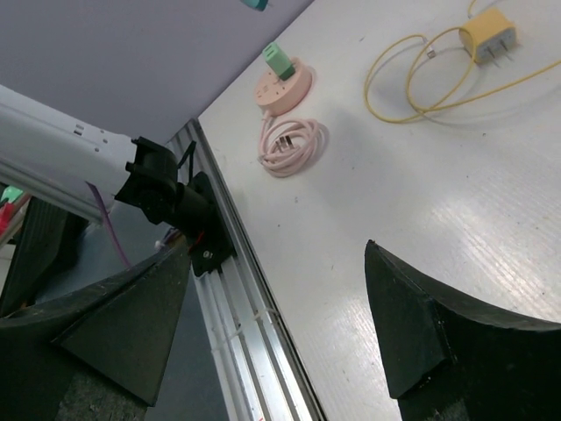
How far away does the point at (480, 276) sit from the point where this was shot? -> 28.4 cm
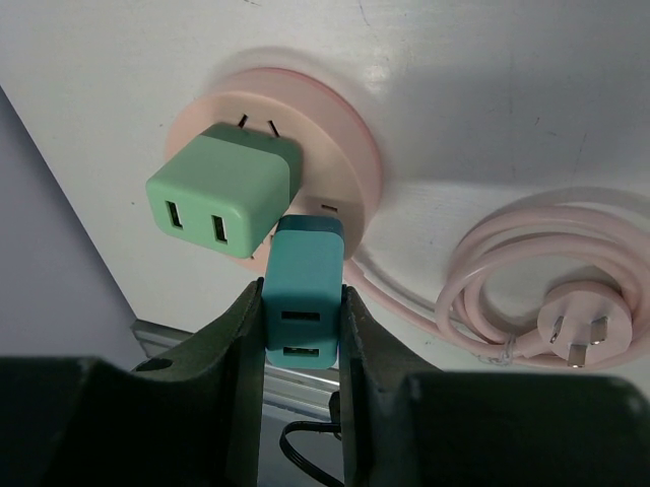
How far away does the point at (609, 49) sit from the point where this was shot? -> 13.0 cm
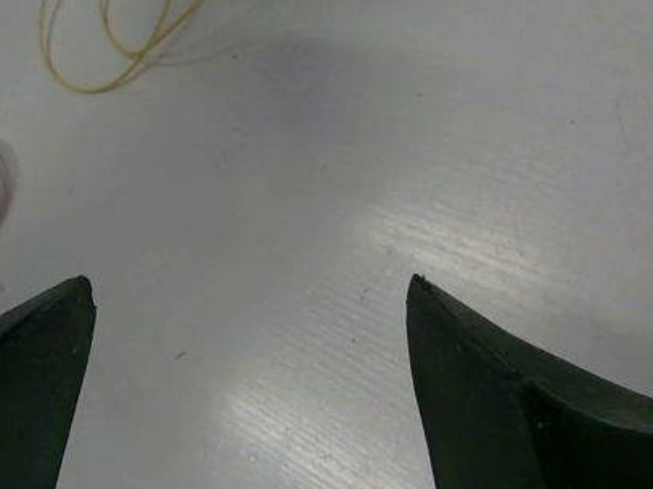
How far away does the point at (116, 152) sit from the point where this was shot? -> 39.9 cm
